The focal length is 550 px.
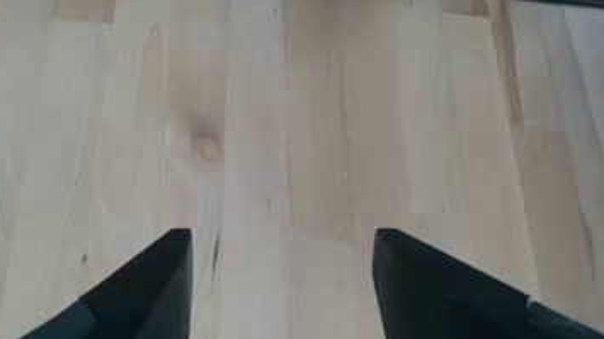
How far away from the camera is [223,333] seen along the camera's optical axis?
0.36 metres

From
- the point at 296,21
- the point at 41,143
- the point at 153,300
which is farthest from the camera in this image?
the point at 296,21

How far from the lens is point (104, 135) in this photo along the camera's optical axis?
1.259 feet

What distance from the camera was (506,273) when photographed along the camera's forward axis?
427 millimetres

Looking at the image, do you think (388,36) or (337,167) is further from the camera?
(388,36)

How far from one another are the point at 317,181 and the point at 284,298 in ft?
0.30

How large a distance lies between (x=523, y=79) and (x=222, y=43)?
264 millimetres

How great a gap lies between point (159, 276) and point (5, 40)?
392mm

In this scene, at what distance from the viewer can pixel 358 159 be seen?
43.1 centimetres

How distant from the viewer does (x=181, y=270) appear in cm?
8.9

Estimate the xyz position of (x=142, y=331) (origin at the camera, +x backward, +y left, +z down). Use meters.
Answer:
(-0.066, 0.020, 0.020)

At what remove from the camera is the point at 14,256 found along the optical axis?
338 millimetres

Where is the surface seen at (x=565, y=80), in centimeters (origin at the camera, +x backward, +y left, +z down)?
(-51.2, -22.8, -7.8)

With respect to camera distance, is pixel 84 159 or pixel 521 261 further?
pixel 521 261

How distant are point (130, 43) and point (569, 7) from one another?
0.41 meters

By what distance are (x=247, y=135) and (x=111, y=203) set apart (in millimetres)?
114

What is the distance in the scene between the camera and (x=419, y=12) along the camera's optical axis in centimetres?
50.1

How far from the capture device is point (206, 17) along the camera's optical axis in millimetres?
444

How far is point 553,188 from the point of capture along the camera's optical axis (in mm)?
467

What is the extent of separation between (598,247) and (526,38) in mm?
191

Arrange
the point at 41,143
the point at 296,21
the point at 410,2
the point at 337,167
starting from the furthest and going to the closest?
the point at 410,2, the point at 296,21, the point at 337,167, the point at 41,143

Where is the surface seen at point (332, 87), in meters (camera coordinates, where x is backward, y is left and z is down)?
(-0.450, -0.023, -0.067)

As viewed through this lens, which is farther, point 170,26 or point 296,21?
point 296,21
